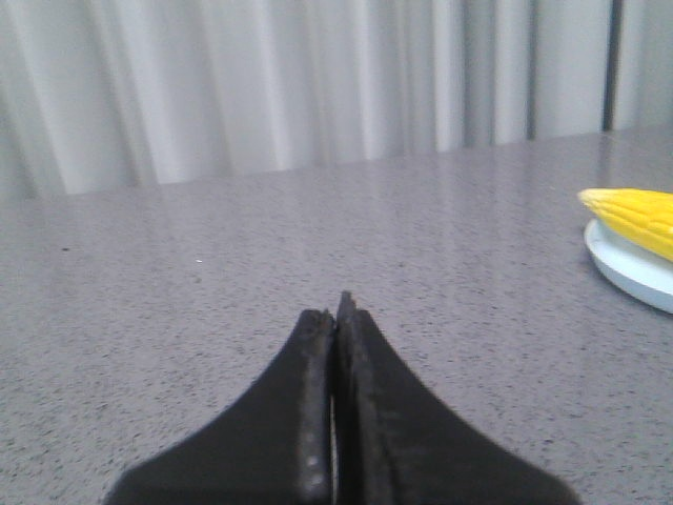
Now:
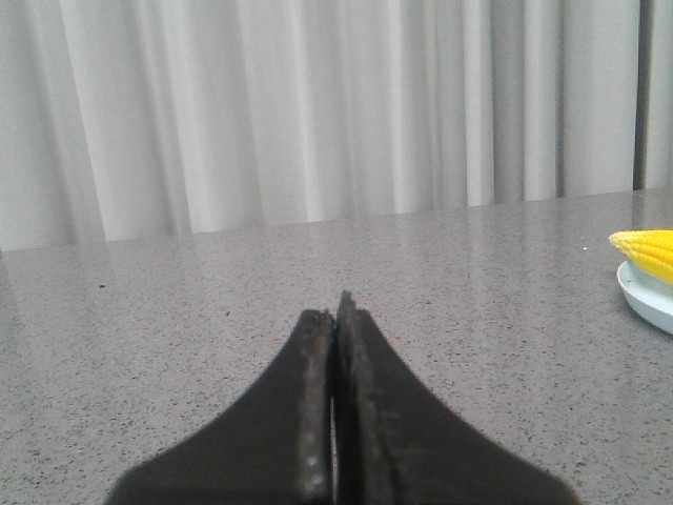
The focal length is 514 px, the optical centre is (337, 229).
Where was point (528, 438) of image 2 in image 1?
[498, 414]
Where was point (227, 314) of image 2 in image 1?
[198, 281]
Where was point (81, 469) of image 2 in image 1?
[57, 459]
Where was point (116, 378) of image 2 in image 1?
[86, 356]
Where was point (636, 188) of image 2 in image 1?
[605, 128]
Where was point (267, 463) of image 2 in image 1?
on the gripper
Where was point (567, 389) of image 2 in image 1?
[535, 360]
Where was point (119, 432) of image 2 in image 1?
[93, 418]
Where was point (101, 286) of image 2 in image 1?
[64, 249]
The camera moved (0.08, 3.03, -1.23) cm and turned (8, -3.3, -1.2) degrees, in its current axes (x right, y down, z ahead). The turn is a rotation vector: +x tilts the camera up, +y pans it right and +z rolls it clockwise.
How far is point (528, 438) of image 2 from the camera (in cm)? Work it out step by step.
In image 1: (498, 414)
Lens distortion: small
With the camera's turn undone = (498, 414) rotated by (-8, 3.3, 1.2) degrees = (538, 509)
Disparity in y = 509 - 438 = 71 px
Pixels from centre = 509 - 229 = 280 px
Depth = (focal length · move down - pixels from centre · move ahead) / disparity = (514 · 3.03 - 280 · (-1.23)) / 71 = (1557.42 - (-344.4)) / 71 = 1901.82 / 71 = 26.8 cm
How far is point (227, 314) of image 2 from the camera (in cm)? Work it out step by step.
In image 1: (198, 281)
Lens distortion: small
With the camera's turn undone = (198, 281) rotated by (-8, 3.3, 1.2) degrees = (225, 351)
Disparity in y = 351 - 314 = 37 px
Pixels from centre = 351 - 229 = 122 px
Depth = (focal length · move down - pixels from centre · move ahead) / disparity = (514 · 3.03 - 122 · (-1.23)) / 37 = (1557.42 - (-150.06)) / 37 = 1707.48 / 37 = 46.1 cm
